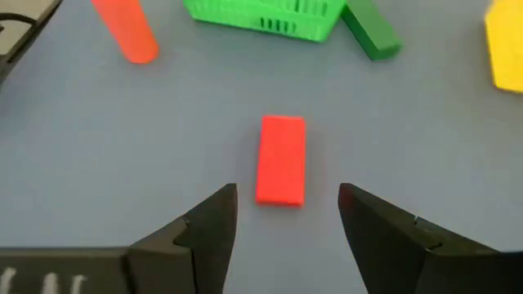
To get to the flat red rectangular block located at (281, 159) in this view, which way must the yellow tray located at (505, 42) slide, left or right?
=> Left
Picture-wise, does getting the yellow tray located at (505, 42) to the flat red rectangular block located at (281, 159) require moving it down or up?
=> Down
